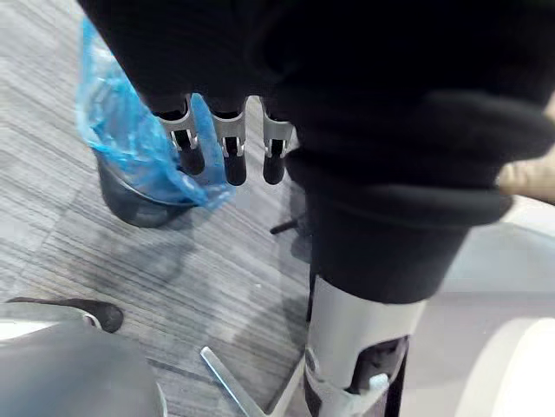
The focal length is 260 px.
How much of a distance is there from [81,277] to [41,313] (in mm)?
75

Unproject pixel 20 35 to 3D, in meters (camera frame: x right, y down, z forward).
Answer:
(-0.506, -0.345, 0.489)

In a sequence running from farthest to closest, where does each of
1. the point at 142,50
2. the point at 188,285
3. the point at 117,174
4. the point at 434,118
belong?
the point at 188,285 → the point at 117,174 → the point at 142,50 → the point at 434,118

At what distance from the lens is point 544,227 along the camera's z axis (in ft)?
1.228

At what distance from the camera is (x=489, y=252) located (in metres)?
0.487

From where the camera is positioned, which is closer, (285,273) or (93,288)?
(93,288)

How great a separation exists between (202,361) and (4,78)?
65.8cm

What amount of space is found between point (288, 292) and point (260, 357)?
16.8cm

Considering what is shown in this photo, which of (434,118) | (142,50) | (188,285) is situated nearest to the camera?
(434,118)

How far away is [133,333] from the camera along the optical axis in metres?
0.502

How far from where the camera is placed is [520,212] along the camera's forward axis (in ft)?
1.183

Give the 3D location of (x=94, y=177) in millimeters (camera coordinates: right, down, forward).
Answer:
(-371, -75, 516)

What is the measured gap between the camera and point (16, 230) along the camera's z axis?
44.2cm

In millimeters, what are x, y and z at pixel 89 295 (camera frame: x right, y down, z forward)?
(-354, 145, 478)

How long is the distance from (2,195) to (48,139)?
12.4 cm

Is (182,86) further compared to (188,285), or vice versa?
(188,285)

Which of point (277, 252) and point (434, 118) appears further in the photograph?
point (277, 252)

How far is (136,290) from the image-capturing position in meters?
0.519

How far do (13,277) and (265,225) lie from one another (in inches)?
19.37

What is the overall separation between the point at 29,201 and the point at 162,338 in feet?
1.133

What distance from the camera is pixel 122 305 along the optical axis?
1.647 ft

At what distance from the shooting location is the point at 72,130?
50.9 cm

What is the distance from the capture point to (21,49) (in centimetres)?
48.6
